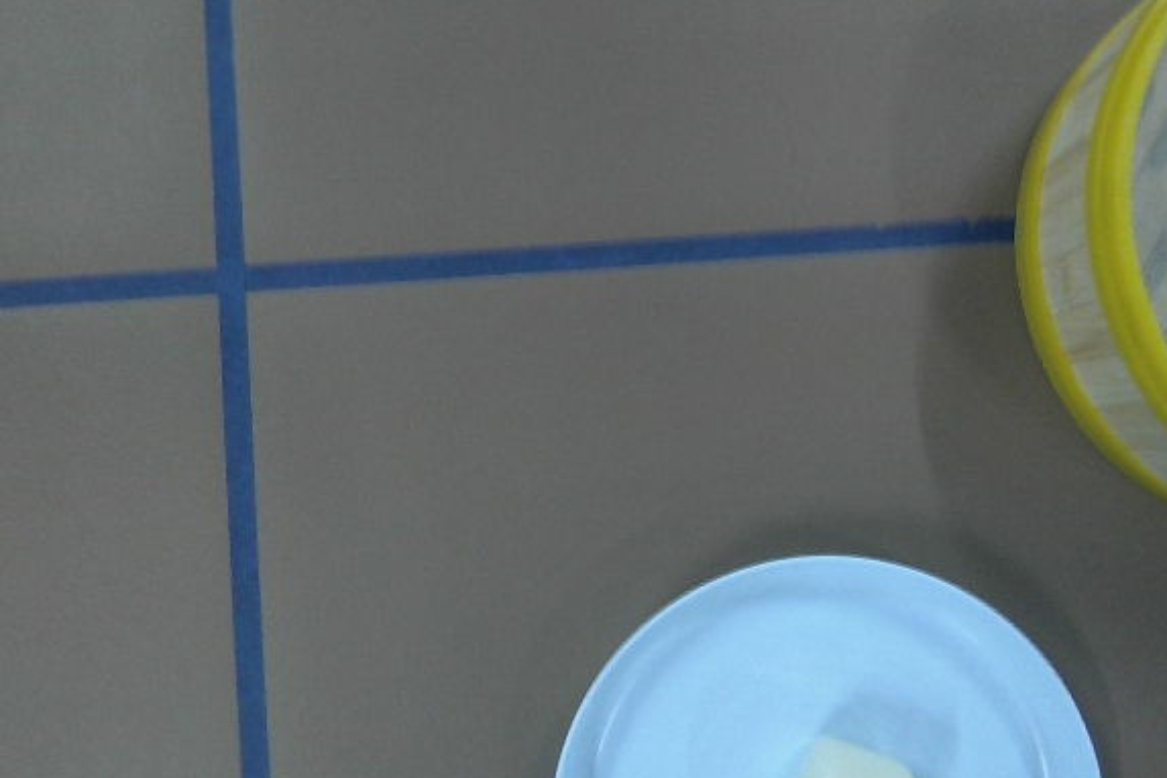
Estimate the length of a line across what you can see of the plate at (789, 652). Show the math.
Physical span ≈ 17.2 cm
Edges: (569, 737), (1088, 737)
Apparent span = 1088 - 569 = 519 px
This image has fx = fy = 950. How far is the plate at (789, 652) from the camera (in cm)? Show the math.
Depth = focal length · physical span / apparent span = 950 · 17.2 / 519 = 31.5 cm
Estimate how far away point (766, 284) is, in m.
0.340
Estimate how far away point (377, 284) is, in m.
0.339
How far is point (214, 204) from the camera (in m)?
0.339
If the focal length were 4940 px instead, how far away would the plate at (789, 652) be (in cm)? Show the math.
Depth = focal length · physical span / apparent span = 4940 · 17.2 / 519 = 163.7 cm
